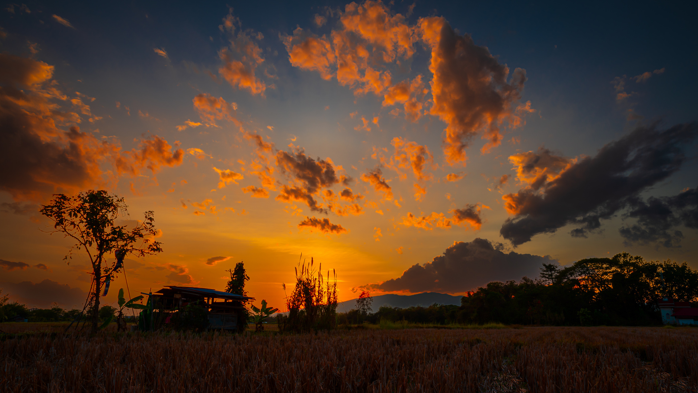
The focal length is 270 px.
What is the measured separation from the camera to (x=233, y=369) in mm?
3246

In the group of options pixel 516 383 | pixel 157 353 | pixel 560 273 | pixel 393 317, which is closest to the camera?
pixel 516 383

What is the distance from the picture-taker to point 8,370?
3090mm

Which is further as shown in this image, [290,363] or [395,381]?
[290,363]

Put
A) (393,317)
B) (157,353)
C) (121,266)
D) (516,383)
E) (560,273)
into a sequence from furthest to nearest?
(560,273) → (393,317) → (121,266) → (157,353) → (516,383)

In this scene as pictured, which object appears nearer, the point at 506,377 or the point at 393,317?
the point at 506,377

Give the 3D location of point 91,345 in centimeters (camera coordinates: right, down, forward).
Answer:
(-466, 269, 496)

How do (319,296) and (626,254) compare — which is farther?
(626,254)

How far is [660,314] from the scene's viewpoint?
4059 cm

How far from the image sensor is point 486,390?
2.92 meters

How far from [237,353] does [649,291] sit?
66310 millimetres

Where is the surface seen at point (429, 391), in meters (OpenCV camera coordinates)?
(0.68, 1.65, 2.32)

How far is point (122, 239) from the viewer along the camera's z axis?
12.4 meters

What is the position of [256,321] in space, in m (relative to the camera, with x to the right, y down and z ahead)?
(-5.90, 7.91, 17.45)

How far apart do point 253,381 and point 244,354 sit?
1.70 meters

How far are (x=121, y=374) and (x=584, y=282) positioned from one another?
59.3 meters

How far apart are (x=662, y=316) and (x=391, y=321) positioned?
45.0 metres

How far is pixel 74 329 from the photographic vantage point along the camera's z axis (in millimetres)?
7215

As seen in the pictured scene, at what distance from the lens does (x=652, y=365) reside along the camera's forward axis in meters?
4.25

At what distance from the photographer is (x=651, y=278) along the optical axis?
47.6m

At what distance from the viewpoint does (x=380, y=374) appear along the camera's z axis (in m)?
2.88

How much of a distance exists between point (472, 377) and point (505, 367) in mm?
1385

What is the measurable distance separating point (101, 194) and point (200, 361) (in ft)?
43.2
